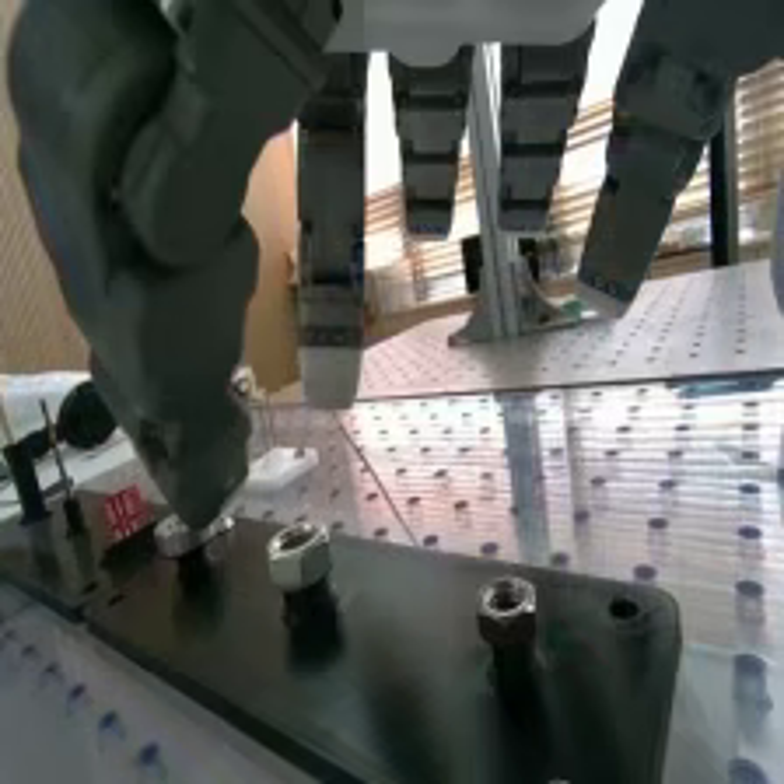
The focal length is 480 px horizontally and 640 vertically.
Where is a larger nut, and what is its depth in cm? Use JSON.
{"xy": [299, 558], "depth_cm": 14.5}
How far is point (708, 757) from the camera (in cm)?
9.2
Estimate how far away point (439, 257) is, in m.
2.968
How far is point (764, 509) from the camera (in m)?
0.154
